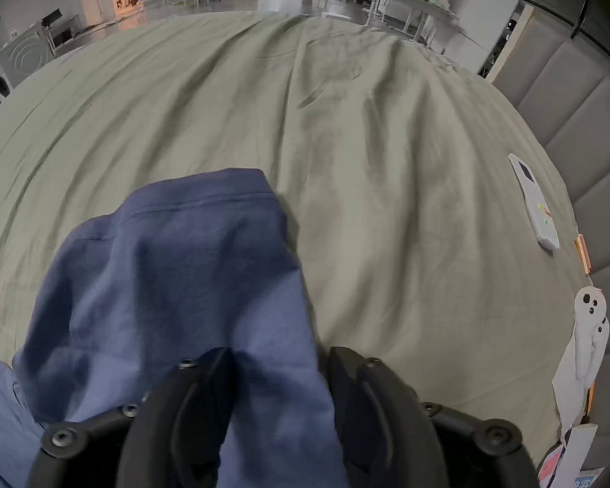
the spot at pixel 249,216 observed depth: 120 millimetres
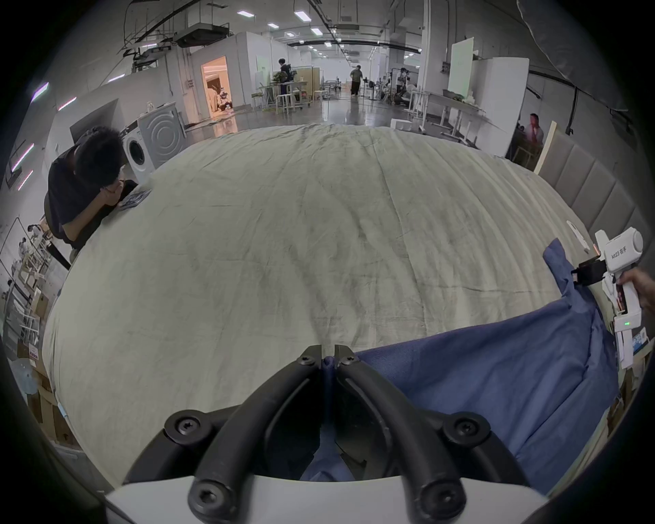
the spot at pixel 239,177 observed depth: 378 millimetres
